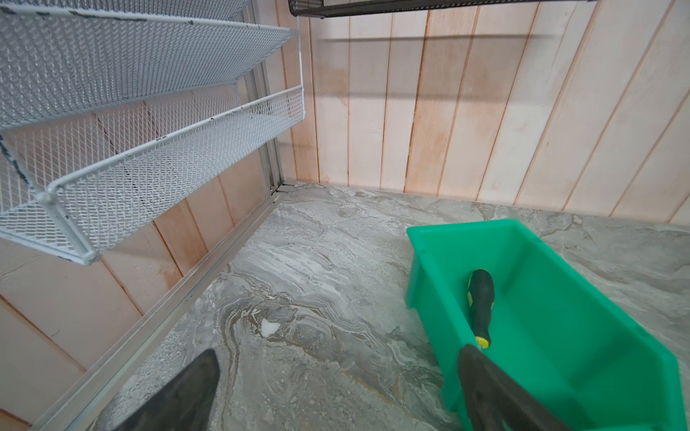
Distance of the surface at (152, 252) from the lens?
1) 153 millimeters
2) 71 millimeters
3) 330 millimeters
3
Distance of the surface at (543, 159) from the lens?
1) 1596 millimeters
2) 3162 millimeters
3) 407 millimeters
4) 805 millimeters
3
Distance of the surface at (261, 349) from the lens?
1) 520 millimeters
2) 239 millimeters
2
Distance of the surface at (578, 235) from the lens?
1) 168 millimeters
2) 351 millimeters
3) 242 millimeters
2
